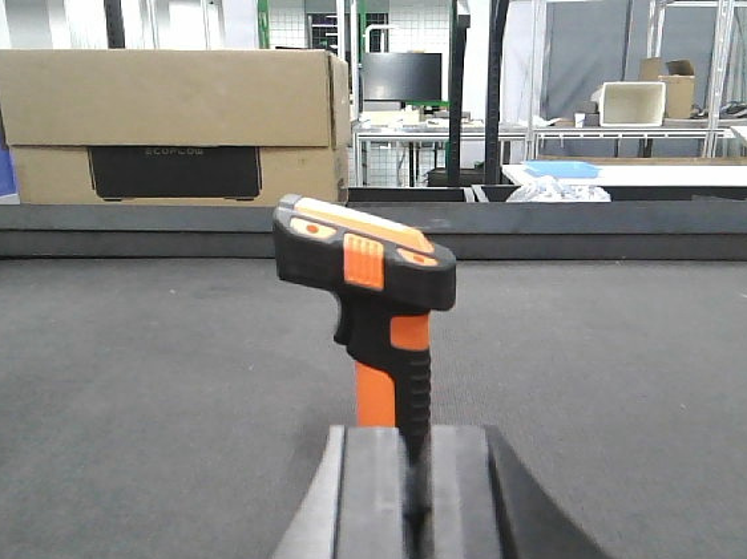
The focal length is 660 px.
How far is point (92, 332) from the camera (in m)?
0.69
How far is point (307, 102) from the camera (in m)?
0.95
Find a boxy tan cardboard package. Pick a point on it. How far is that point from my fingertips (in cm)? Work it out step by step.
Where the fingertips would meet: pixel (413, 462), depth ≈ 12.0 cm
Boxy tan cardboard package: pixel (128, 126), depth ≈ 94.7 cm
Ahead = object depth - fingertip depth = 94.7 - 12.0 = 82.7 cm
Right of the fingertips ≈ -40.7 cm
Down from the fingertips ≈ -27.6 cm
Straight-line distance = √(ahead² + right² + down²) = √(82.7² + (-40.7)² + (-27.6)²) = 96.2 cm
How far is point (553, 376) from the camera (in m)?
0.58
